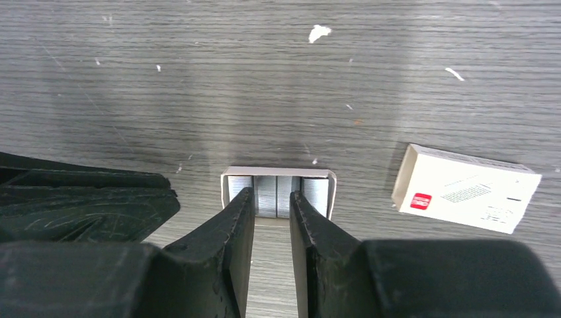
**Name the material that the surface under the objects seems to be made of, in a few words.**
Grey, weathered-looking wood

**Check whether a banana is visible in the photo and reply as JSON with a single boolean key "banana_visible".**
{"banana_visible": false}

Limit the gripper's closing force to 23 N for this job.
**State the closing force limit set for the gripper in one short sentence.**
The gripper's closing force is limited to 23 N.

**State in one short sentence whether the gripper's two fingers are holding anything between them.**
The gripper's fingers are not holding anything between them.

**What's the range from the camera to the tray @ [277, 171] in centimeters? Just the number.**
15.2

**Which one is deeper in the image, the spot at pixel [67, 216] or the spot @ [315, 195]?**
spot @ [315, 195]

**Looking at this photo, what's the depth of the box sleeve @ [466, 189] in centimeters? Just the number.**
12.8

